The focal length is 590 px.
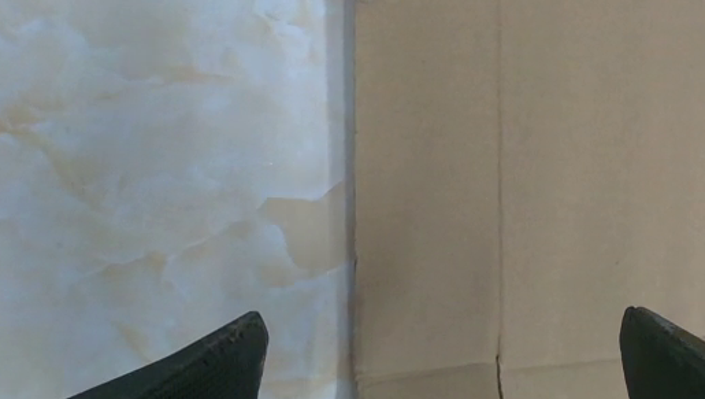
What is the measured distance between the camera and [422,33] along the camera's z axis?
225 millimetres

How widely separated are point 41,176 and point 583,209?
19.2cm

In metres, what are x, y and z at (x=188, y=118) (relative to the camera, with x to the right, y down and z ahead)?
(-0.051, -0.025, 0.200)

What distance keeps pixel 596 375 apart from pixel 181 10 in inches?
8.12

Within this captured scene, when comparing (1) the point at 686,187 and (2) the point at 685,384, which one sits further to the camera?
(1) the point at 686,187

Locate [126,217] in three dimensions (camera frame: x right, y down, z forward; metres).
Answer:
(-0.068, 0.006, 0.193)

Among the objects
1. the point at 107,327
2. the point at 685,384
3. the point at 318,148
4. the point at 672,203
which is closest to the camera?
the point at 685,384

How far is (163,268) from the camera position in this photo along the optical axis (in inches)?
7.64

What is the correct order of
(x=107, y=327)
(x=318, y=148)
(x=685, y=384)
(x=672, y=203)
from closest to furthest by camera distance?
(x=685, y=384) → (x=107, y=327) → (x=318, y=148) → (x=672, y=203)

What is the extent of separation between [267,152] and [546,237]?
0.371ft

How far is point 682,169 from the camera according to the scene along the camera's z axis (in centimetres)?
25.3

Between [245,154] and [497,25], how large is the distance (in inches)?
4.36

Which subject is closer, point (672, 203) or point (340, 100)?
point (340, 100)

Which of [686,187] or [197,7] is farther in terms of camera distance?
[686,187]

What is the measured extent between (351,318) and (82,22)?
0.12 m

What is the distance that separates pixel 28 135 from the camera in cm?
18.9

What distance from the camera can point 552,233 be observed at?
23.2 centimetres

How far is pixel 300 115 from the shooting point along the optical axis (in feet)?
0.69

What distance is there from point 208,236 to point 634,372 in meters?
0.13

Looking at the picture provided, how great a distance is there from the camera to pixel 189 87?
0.20 metres

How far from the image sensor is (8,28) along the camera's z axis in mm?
190

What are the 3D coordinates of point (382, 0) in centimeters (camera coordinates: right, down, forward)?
(1.2, -7.2, 22.1)

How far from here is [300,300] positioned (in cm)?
20.4
